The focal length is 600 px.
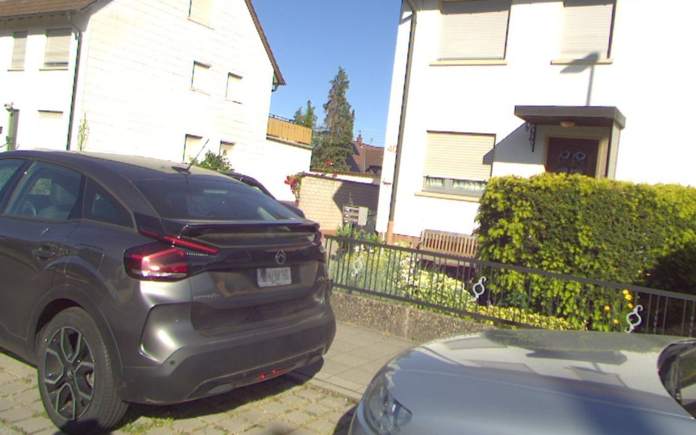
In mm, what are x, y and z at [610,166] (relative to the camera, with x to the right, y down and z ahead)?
(4474, -837, 10098)

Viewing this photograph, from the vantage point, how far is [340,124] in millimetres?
47520

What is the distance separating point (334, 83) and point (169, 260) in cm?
4555

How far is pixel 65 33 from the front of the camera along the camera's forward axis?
20.4m

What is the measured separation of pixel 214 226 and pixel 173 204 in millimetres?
374

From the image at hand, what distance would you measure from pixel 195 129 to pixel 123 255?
69.0 feet

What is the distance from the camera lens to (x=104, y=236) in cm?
337

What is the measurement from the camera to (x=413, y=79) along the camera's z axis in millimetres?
13014

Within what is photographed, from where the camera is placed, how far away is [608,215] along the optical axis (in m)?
6.36

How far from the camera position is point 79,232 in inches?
139

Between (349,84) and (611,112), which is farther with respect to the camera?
(349,84)

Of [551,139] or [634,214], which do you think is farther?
[551,139]

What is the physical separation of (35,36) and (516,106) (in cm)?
1744

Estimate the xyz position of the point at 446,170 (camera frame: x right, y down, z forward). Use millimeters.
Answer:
(2093, -960, 12631)

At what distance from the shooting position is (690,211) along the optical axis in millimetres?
6486

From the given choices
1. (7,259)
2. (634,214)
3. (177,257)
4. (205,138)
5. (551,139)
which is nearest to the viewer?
(177,257)

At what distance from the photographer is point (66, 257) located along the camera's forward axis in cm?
336

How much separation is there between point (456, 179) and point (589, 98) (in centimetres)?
300

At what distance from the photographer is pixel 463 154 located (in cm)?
1245

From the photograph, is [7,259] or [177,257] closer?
[177,257]

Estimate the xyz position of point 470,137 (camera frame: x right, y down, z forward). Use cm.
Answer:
(253, -158, 1234)

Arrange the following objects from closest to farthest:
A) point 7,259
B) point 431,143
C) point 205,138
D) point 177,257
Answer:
point 177,257 < point 7,259 < point 431,143 < point 205,138

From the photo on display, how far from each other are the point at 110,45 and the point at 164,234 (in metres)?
19.0
